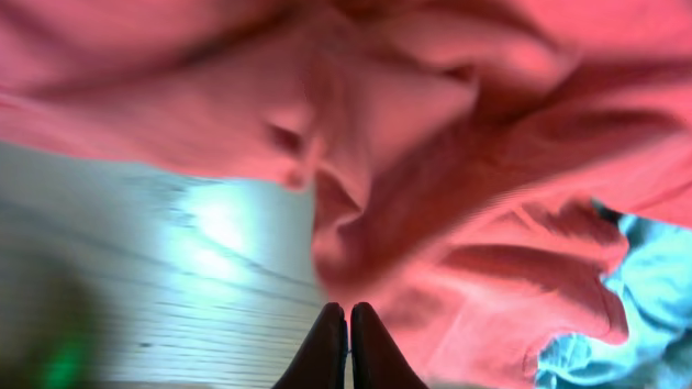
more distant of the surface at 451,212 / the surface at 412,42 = The surface at 451,212
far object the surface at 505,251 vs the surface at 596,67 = The surface at 505,251
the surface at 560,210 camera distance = 216 mm
